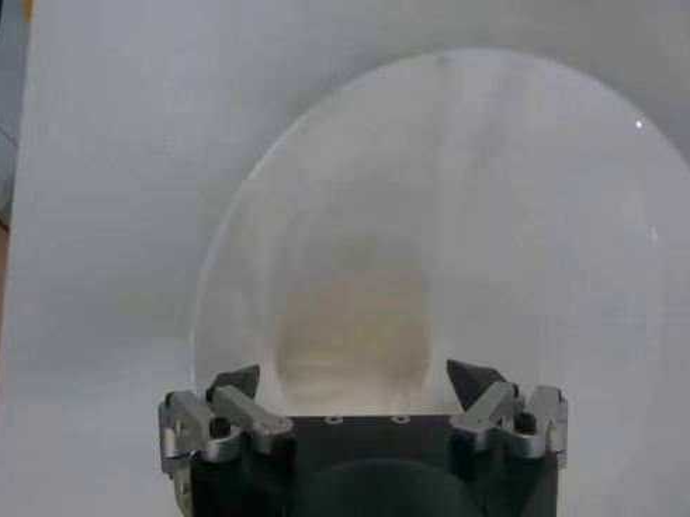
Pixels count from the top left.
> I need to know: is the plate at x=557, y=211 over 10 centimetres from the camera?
Yes.
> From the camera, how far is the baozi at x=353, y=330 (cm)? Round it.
Approximately 25 centimetres.
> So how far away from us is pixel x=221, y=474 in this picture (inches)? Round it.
Approximately 5 inches.
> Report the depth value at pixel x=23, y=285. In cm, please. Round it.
Approximately 22 centimetres.
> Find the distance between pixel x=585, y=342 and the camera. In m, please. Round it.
Approximately 0.28 metres.
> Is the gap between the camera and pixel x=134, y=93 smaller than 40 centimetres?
Yes.
